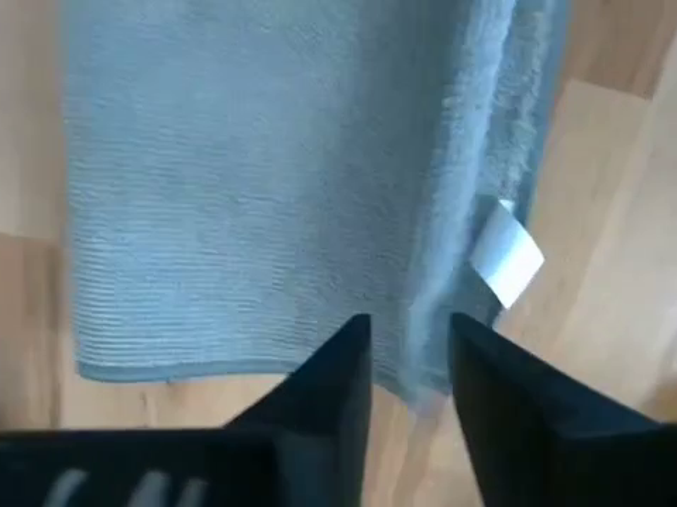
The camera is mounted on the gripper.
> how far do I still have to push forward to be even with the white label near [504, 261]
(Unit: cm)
4.2 cm.
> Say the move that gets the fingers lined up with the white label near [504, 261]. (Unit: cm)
Right by 3.3 cm, then up by 0.2 cm.
